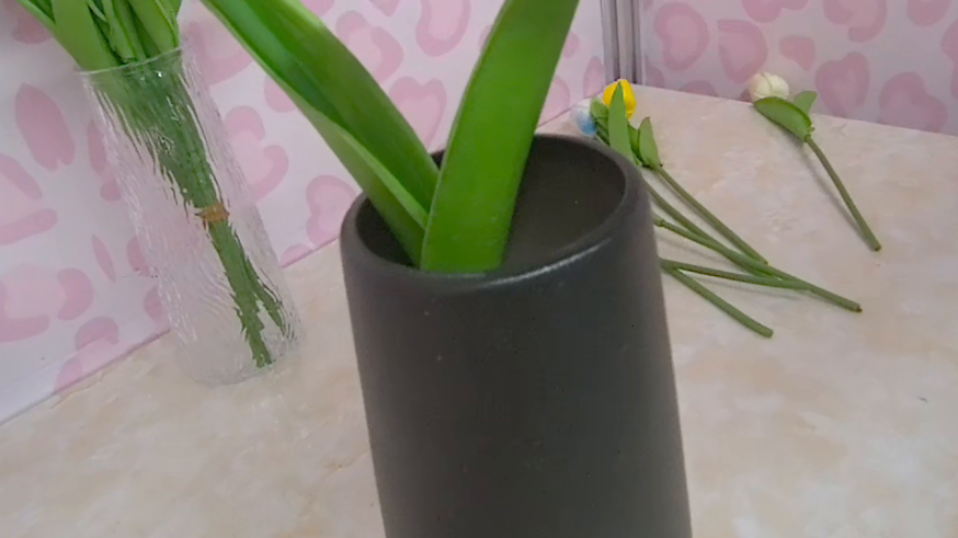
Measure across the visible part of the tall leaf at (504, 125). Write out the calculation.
Actual size ≈ 1.6 cm
Edge pixels: (458, 111), (534, 134)
Size in the image = √((534 - 458)² + (134 - 111)²) = 79 px
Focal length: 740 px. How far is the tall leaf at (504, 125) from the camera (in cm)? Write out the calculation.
Distance from the camera = focal length × actual size / size in the image = 740 × 1.6 / 79 = 15.0 cm
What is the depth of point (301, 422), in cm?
45.0
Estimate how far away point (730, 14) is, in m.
0.779
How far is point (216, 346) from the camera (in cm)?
48.4
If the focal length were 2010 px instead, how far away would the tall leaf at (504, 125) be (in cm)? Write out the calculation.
Distance from the camera = focal length × actual size / size in the image = 2010 × 1.6 / 79 = 40.7 cm
